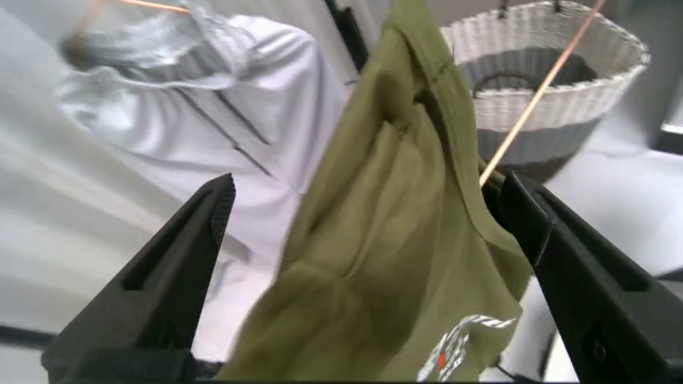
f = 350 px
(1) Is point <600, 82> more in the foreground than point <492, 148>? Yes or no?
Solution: yes
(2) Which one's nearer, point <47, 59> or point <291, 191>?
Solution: point <291, 191>
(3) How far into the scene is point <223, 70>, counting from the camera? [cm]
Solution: roughly 41.3 cm
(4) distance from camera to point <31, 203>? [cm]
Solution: roughly 88.4 cm
